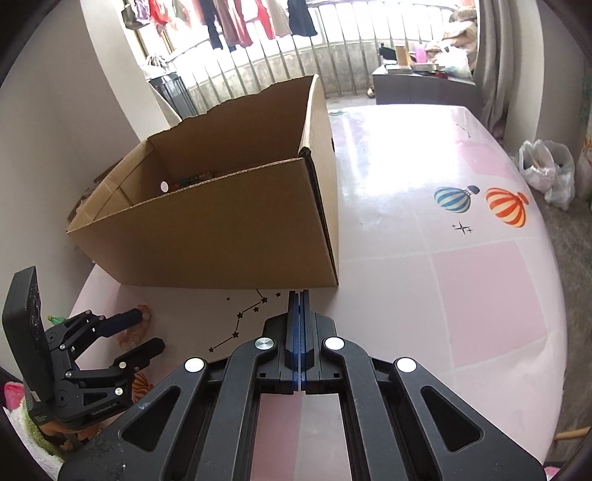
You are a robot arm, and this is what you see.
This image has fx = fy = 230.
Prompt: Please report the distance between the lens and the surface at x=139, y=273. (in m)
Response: Looks like 0.191 meters.

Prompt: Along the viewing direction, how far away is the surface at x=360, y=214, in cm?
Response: Maybe 20.8 centimeters.

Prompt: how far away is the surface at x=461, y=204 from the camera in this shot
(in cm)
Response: Approximately 18.4 centimeters.

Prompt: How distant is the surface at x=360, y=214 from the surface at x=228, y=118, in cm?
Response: It's about 21.7 centimeters.

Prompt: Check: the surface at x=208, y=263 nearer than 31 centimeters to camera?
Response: yes

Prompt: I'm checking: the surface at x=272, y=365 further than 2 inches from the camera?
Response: yes

